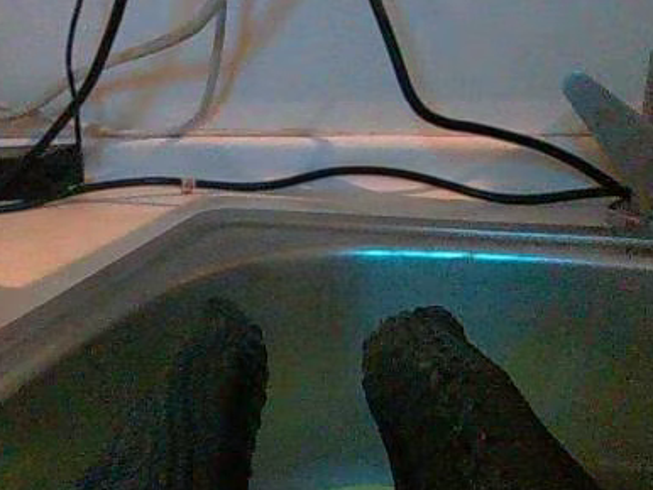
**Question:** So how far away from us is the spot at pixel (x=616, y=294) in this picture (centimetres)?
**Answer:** 33.2

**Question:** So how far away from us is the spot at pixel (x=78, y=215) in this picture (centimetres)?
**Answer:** 44.0

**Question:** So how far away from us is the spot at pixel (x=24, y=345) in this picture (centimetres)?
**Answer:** 26.8

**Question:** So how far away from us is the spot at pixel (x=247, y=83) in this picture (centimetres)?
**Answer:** 45.4

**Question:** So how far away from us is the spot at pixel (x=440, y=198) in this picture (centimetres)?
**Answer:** 42.2

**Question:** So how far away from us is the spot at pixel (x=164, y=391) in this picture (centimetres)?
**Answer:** 7.7

